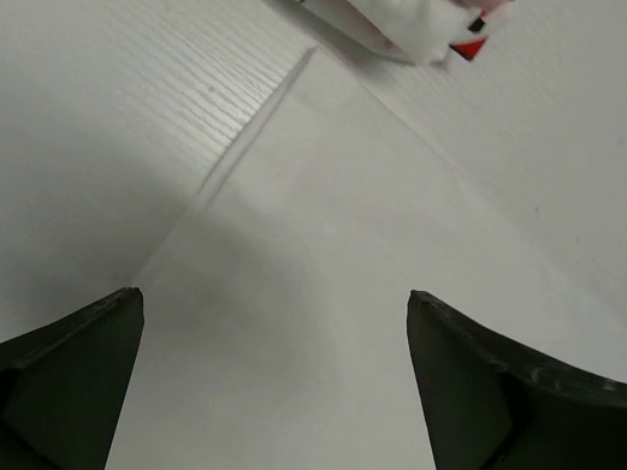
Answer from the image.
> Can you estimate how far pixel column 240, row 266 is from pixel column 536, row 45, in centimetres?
21
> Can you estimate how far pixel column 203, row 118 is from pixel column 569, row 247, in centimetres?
23
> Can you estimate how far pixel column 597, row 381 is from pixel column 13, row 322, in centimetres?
25
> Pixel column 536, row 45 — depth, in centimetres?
27
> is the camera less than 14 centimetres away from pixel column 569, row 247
no
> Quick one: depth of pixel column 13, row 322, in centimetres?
23
